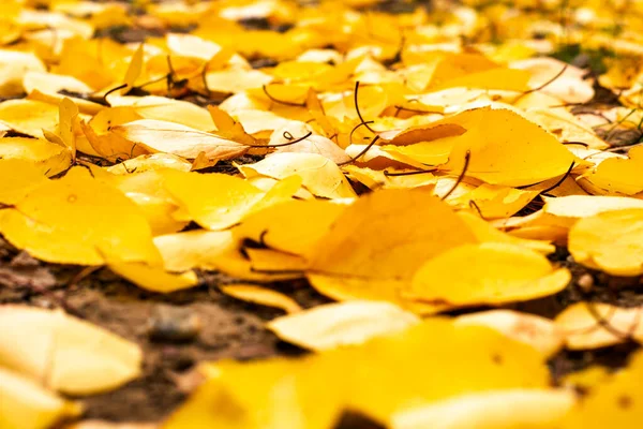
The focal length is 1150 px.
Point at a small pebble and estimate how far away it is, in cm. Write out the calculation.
Location: (173, 324)
Opposite edges: (148, 322), (200, 325)
Span in pixels = √((200 - 148)² + (325 - 322)²) = 52 px
Physical span ≈ 1.7 cm
Depth = focal length · physical span / span in pixels = 1150 · 1.7 / 52 = 37.6 cm
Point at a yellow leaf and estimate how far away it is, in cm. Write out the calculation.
Location: (384, 243)
Opposite edges: (311, 280), (452, 211)
Span in pixels = √((452 - 311)² + (280 - 211)²) = 157 px
Physical span ≈ 5.4 cm
Depth = focal length · physical span / span in pixels = 1150 · 5.4 / 157 = 39.6 cm
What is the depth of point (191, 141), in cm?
50.8
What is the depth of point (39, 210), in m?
0.410
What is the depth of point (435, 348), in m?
0.335
